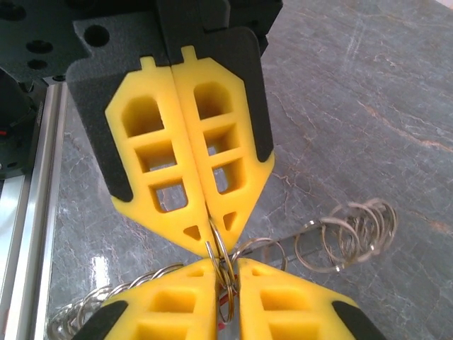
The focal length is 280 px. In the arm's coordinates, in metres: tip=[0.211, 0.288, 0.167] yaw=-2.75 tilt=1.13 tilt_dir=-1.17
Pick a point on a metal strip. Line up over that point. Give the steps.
Metal strip: pixel (21, 309)
Spot straight below the gripper: (230, 271)
Error right in the picture ≈ -0.180 m
Error up in the picture ≈ 0.020 m (measured parallel to the ground, though from here the point appears below the landing spot)
Picture right, in the arm's axes = (cos(yaw), sin(yaw)) = (cos(-2.75), sin(-2.75)) = (-0.924, -0.382)
Picture up, in the arm's axes = (-sin(yaw), cos(yaw)) = (0.382, -0.924)
Move = error right · picture right + error up · picture up = -0.180 · (-0.924, -0.382) + 0.020 · (0.382, -0.924) = (0.174, 0.050) m
Target = tip + move = (0.211, 0.288) + (0.174, 0.050) = (0.385, 0.338) m
Length of the move = √(0.174² + 0.050²) = 0.181 m
Lined up before moving (within 0.02 m)? 0.181 ≥ 0.02, so no
